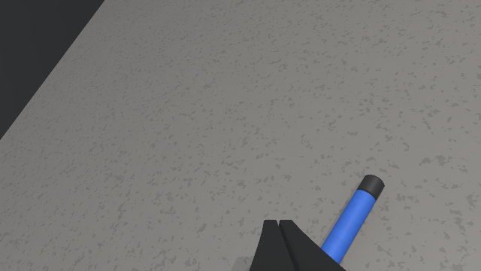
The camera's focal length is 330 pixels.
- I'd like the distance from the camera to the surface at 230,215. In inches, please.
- Depth: 7.1 inches.
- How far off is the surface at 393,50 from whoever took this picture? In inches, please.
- Estimated at 8.4 inches.
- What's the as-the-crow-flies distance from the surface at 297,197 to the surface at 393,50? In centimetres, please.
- I'd say 12.1 centimetres.
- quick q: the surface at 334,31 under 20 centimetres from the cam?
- Nope.
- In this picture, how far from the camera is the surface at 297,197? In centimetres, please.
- Close to 17.0 centimetres.
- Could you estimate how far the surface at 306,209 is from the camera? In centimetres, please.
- Estimated at 16.4 centimetres.
